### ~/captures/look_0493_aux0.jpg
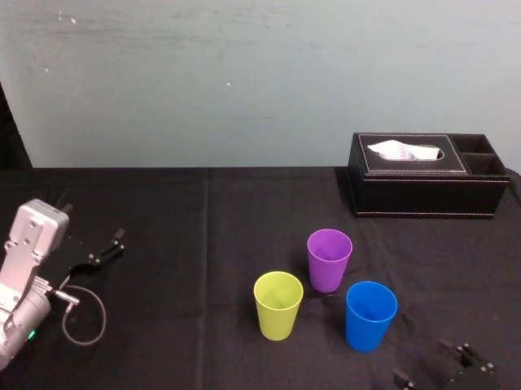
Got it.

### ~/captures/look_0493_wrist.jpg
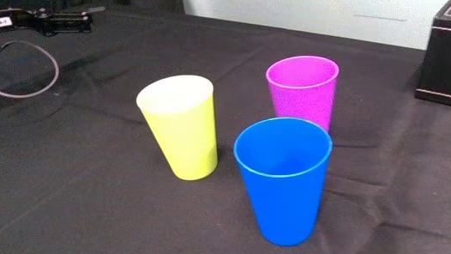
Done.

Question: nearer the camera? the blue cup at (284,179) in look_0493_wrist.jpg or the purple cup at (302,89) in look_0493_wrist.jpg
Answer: the blue cup

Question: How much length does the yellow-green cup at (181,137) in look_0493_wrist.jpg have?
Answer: 10 centimetres

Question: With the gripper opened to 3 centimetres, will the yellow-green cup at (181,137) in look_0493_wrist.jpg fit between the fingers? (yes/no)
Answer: no

